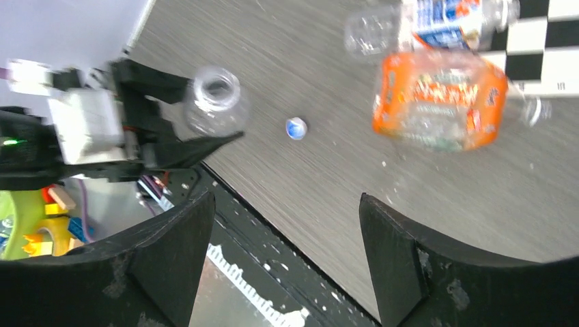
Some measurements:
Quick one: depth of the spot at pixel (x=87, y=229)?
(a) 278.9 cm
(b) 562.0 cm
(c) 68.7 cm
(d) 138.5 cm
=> c
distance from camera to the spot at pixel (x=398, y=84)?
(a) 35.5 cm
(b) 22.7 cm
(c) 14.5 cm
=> a
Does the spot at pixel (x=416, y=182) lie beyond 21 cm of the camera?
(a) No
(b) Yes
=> b
